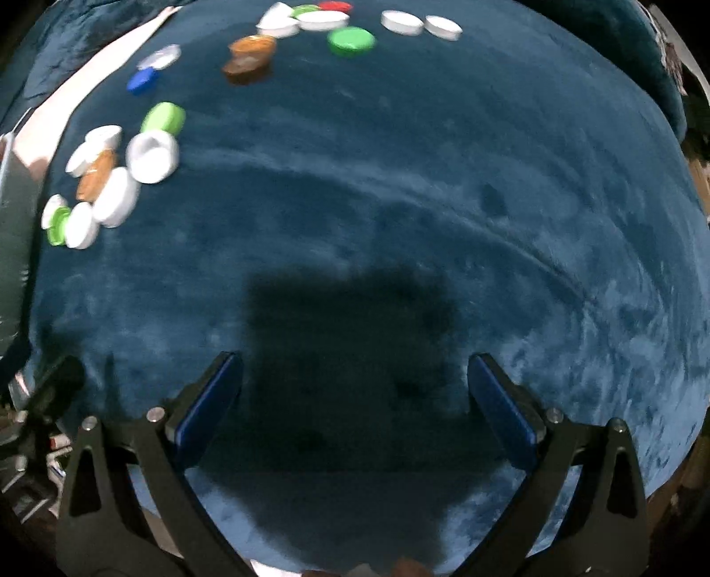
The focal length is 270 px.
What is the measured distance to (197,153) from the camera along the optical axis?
0.378ft

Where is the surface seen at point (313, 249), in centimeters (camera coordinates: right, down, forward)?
(-1.7, -1.9, 11.3)

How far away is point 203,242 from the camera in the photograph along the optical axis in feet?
0.370

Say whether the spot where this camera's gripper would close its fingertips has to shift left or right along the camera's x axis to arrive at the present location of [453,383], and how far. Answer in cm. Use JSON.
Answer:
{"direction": "right", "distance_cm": 4.2}

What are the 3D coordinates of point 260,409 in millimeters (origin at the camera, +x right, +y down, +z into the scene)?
(-40, 50, 106)

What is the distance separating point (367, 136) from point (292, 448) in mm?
147

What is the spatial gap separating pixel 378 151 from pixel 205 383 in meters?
0.123

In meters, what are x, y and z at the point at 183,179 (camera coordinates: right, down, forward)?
(-0.090, -0.061, 0.115)

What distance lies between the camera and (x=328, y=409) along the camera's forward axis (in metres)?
0.106

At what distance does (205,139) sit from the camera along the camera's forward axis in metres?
0.115

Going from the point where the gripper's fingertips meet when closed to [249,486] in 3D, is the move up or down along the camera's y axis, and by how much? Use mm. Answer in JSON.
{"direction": "down", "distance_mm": 57}

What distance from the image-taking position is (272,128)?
11.5 centimetres

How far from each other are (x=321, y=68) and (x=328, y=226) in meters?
0.104

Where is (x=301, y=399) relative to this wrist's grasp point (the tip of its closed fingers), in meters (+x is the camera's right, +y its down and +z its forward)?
(-0.022, 0.007, -0.022)

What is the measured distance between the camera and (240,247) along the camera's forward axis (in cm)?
11.3

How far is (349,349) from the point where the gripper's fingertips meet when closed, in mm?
25

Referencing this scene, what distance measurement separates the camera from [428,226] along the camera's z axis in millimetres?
112

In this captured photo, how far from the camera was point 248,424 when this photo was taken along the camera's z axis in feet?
0.346

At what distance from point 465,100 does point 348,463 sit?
0.643ft

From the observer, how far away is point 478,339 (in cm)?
10.7

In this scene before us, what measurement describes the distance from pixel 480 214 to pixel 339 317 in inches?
3.10

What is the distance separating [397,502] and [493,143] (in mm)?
187
